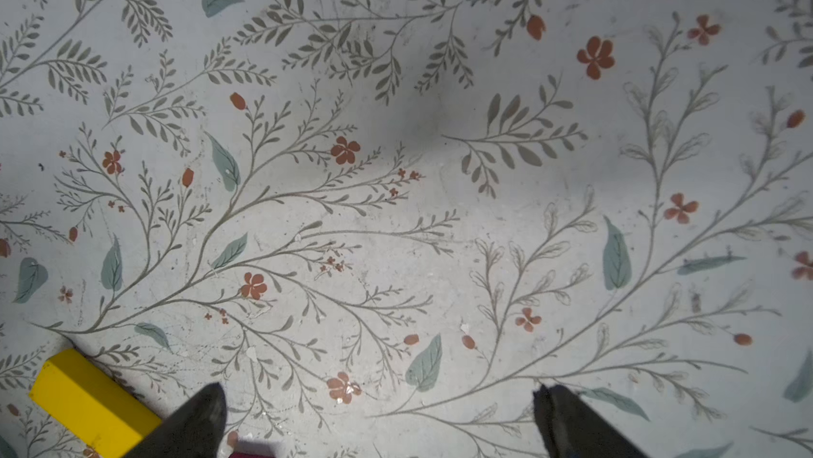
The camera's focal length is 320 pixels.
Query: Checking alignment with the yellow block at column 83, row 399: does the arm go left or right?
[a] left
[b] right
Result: [a] left
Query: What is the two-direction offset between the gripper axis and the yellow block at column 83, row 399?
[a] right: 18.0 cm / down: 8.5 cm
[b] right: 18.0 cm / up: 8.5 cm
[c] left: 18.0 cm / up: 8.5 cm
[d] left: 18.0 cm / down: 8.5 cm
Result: [d] left: 18.0 cm / down: 8.5 cm
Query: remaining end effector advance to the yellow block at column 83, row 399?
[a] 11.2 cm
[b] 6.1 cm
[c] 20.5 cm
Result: [b] 6.1 cm
